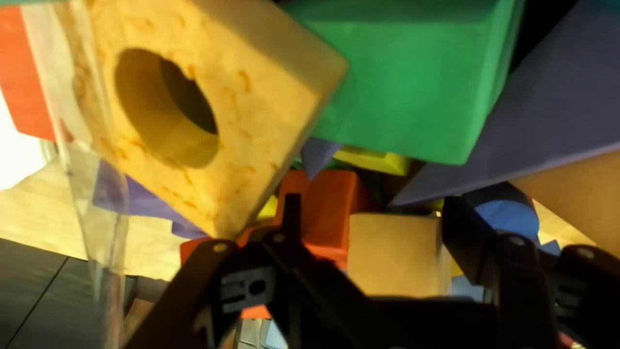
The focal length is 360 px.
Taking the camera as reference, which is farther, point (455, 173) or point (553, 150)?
point (455, 173)

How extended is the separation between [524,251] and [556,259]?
0.01m

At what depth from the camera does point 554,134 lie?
0.10 m

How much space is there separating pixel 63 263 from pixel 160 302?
249.0 cm

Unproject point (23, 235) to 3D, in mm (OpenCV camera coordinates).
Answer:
(-306, 65, 379)

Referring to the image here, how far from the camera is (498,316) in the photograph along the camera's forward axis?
0.08 metres

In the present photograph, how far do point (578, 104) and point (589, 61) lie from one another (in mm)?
12

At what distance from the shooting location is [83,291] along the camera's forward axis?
204.8 centimetres

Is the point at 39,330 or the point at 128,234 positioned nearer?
the point at 128,234

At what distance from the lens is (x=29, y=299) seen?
6.263ft

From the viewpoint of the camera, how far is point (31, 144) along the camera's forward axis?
27.8 centimetres

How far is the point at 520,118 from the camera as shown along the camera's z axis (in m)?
0.11

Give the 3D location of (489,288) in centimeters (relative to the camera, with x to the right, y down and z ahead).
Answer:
(6.4, 4.0, 12.6)

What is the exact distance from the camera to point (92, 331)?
1.96 m

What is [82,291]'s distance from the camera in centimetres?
204.6

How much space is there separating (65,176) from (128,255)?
117mm

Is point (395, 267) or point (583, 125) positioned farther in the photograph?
point (395, 267)

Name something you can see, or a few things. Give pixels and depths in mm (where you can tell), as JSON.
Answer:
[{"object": "plain tan-yellow oblong block", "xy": [395, 254], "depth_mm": 157}, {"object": "green block", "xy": [402, 97]}, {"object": "purple block", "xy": [548, 102], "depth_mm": 103}]
